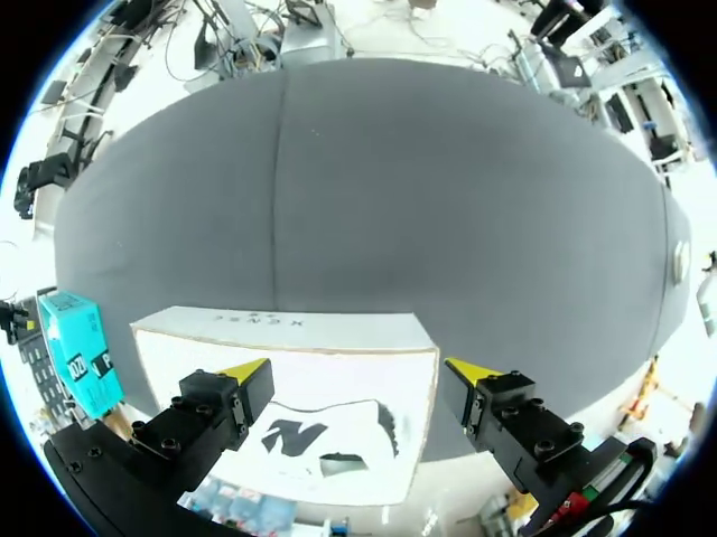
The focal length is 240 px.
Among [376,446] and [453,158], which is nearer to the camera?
[376,446]

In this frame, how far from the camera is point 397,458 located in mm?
213

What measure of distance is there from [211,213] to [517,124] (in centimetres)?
47.5

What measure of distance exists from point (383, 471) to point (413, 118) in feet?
1.475

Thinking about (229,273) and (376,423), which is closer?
(376,423)

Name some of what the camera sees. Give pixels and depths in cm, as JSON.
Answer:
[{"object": "white shoebox", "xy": [336, 368], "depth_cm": 19.2}]

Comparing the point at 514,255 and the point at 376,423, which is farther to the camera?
the point at 514,255

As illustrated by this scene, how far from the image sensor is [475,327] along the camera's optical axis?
289mm

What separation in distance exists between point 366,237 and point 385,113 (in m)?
0.171

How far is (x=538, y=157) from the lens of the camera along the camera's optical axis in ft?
0.834

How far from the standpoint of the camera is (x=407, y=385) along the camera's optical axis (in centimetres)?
19.4

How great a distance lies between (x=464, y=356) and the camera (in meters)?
0.296

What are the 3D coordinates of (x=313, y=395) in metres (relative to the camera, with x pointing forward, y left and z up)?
(0.198, 0.043, -0.113)

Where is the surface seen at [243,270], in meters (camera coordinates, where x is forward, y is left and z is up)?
(0.288, 0.153, 0.006)

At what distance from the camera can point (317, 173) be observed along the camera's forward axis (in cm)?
27.0

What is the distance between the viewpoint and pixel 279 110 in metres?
0.258

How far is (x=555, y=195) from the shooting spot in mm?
261
